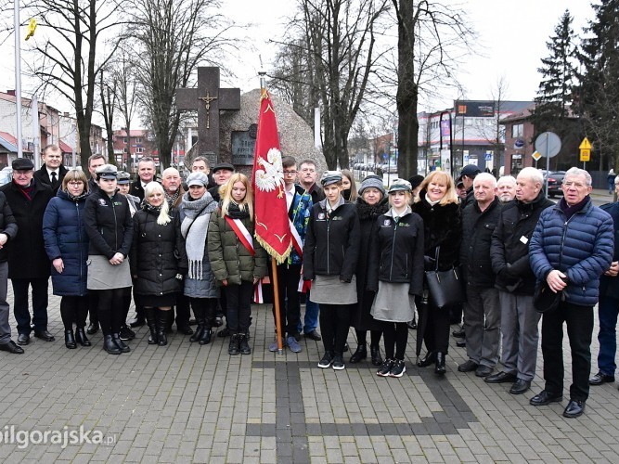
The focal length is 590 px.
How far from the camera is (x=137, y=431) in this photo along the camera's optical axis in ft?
14.5

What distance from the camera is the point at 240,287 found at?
6.30 meters

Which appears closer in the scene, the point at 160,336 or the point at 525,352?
the point at 525,352

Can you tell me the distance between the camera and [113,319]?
6.45 m

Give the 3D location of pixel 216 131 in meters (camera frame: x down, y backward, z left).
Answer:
(-2.04, -11.91, 1.88)

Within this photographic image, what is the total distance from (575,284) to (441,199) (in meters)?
1.42

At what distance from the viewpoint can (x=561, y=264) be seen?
15.7ft

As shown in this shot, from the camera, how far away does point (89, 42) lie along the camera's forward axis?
2568cm

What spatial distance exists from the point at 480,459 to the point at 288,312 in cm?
305

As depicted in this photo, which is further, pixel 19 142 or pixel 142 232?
pixel 19 142

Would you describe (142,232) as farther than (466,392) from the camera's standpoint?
Yes

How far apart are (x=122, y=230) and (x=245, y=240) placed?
1323mm

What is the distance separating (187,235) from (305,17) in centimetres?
2292

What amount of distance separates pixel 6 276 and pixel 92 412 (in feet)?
7.38

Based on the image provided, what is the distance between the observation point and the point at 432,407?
16.4 feet

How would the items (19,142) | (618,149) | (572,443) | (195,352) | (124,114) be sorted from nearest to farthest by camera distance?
1. (572,443)
2. (195,352)
3. (19,142)
4. (618,149)
5. (124,114)

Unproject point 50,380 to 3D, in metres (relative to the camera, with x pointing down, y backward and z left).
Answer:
(1.39, -5.51, 2.43)

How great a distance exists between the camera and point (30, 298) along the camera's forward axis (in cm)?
895

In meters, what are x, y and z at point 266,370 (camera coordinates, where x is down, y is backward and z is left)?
(1.38, -5.85, 0.42)

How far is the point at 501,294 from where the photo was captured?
5508 millimetres

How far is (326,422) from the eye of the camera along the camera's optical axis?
4.67m

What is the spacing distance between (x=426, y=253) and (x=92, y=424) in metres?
3.30

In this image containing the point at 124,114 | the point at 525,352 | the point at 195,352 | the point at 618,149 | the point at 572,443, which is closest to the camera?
the point at 572,443
